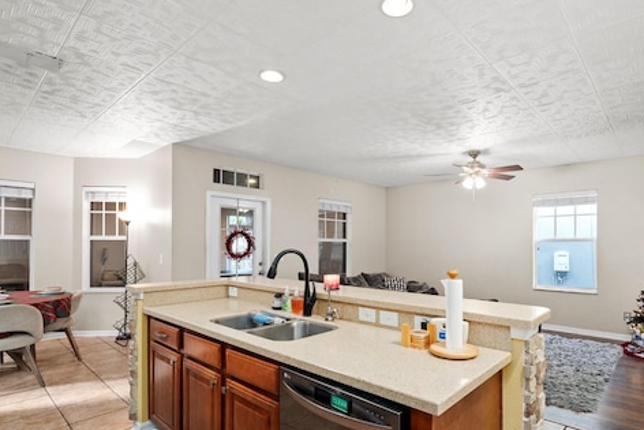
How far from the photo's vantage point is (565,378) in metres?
3.43

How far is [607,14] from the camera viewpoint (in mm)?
1981

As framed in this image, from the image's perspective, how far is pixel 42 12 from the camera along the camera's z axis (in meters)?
2.36

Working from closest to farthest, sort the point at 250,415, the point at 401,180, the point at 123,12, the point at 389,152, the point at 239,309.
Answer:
the point at 250,415
the point at 123,12
the point at 239,309
the point at 389,152
the point at 401,180

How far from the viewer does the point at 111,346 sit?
203 inches

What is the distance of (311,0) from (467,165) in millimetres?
3564

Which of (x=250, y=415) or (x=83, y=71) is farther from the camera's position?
(x=83, y=71)

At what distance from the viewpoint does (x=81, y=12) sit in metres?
2.33

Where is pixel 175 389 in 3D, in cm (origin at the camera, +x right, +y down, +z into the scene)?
(-93, 113, 244)

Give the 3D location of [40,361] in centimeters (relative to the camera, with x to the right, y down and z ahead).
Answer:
(-324, 172, 462)

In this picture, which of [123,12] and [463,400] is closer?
[463,400]

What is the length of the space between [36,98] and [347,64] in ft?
9.39

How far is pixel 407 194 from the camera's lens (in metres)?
7.86

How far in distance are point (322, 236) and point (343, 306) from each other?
15.4 feet

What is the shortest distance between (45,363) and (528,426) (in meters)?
5.08

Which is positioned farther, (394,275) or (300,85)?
(394,275)

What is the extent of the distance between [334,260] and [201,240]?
2765 millimetres

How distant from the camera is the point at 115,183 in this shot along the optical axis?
5899 mm

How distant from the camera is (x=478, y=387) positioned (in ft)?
4.56

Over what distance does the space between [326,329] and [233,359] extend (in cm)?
54

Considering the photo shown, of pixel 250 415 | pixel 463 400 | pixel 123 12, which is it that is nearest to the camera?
pixel 463 400

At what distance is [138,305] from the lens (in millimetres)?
2904

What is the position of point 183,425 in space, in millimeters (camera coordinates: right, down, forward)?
(-858, 1332, 2368)
